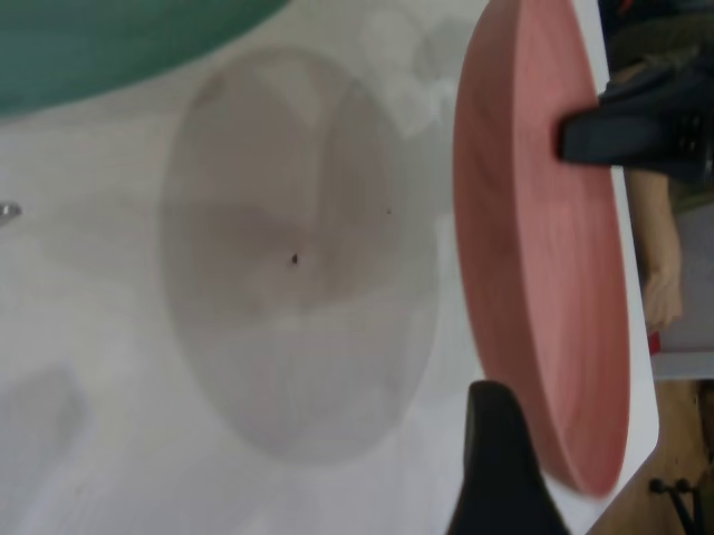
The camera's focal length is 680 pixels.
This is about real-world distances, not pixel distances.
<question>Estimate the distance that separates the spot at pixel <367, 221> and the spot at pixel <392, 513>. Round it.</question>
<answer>~16 cm</answer>
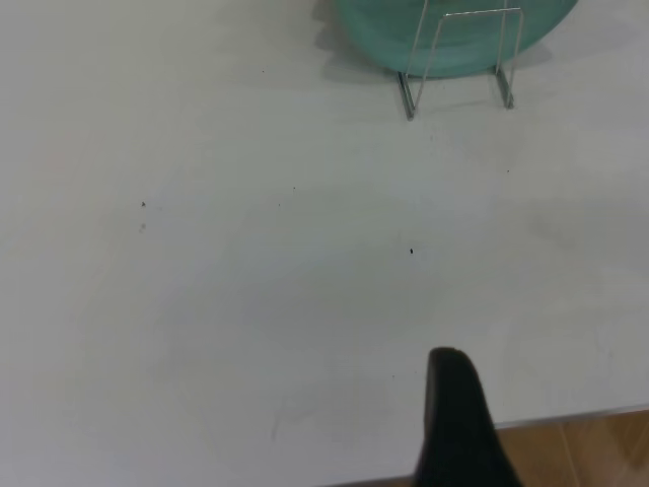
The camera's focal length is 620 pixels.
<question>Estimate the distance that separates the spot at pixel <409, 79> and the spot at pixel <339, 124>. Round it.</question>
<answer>~8 cm</answer>
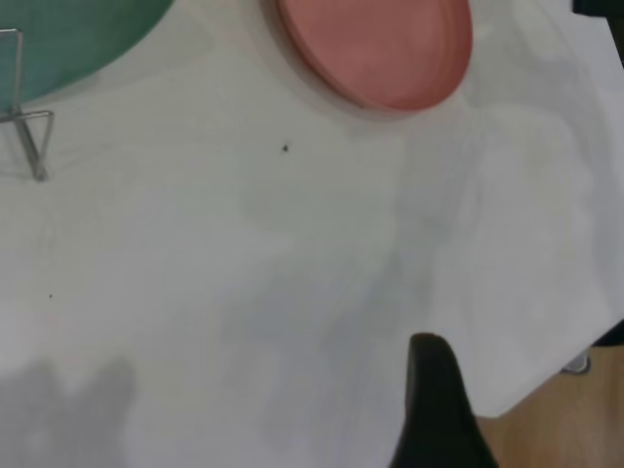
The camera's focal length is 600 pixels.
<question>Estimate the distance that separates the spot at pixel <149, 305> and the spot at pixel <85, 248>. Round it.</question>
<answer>~5 cm</answer>
